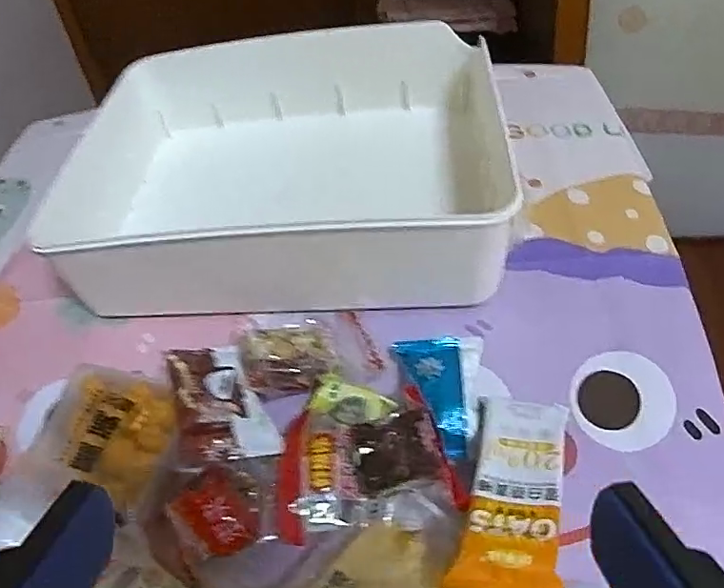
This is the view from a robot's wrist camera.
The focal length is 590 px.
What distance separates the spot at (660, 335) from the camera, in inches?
13.3 inches
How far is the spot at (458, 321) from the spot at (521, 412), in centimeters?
8.5 centimeters
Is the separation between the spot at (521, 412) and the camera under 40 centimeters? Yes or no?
Yes
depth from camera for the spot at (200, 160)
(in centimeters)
50.8 centimeters
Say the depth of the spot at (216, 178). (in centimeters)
48.9 centimeters
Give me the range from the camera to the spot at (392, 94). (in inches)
19.8 inches
